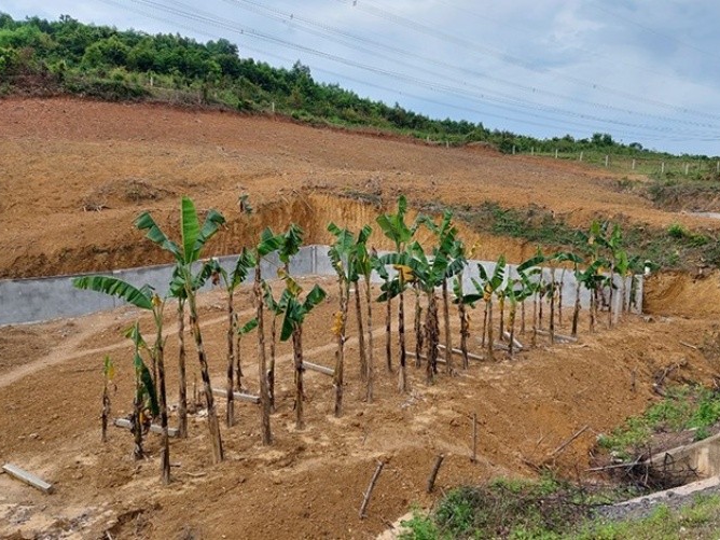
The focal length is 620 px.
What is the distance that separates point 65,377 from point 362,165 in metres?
23.6

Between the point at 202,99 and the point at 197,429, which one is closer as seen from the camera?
the point at 197,429

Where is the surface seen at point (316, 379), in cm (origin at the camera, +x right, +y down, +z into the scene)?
(-86, 217, 1223)

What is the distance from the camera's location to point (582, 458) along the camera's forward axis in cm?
1067

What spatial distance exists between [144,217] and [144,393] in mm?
2646

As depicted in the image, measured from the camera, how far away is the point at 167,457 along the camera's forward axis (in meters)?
8.13

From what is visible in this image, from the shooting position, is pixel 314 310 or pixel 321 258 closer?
pixel 314 310

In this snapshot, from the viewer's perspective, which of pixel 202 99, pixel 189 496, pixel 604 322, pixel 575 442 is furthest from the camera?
pixel 202 99

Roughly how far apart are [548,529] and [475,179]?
2614 cm

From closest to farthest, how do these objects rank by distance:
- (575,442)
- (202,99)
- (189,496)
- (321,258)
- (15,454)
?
(189,496), (15,454), (575,442), (321,258), (202,99)

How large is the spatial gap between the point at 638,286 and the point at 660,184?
20030 millimetres

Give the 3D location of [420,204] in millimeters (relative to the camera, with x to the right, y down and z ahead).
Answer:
(2244, -2426, 22880)

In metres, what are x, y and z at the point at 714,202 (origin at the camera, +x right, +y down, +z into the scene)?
(16.75, -3.22, 29.49)

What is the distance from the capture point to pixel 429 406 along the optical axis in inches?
431

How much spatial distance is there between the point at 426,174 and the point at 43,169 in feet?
60.1

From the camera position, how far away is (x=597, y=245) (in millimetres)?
17669

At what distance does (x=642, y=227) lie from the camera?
19939 mm

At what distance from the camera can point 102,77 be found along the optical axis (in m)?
36.2

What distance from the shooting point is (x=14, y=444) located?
9.66 meters

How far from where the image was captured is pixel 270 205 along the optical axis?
23.0 metres

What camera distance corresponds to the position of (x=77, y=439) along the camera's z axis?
9.75 metres

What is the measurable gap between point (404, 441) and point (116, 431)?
181 inches

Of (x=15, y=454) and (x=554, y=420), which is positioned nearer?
(x=15, y=454)
